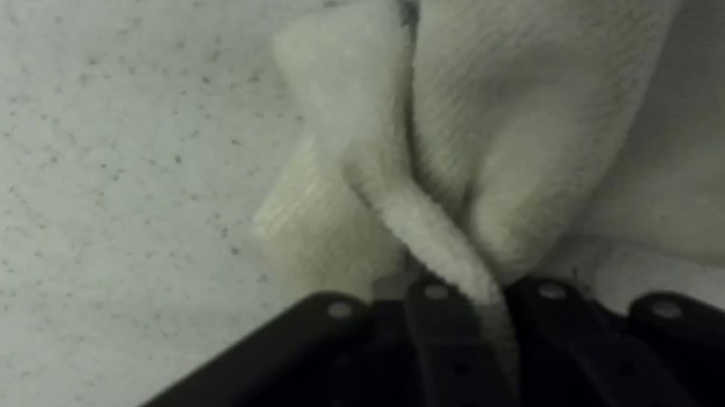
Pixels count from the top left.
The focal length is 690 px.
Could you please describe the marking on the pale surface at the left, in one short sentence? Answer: It is scattered with small dark specks.
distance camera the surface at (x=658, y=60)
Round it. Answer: 15 centimeters.
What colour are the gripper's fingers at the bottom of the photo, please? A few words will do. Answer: Black
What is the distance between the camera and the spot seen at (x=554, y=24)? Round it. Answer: 13 centimeters.
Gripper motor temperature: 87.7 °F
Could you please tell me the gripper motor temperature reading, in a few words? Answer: 87.7 °F
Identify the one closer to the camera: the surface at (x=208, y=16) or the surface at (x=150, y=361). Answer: The surface at (x=208, y=16).
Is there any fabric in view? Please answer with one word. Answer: Yes
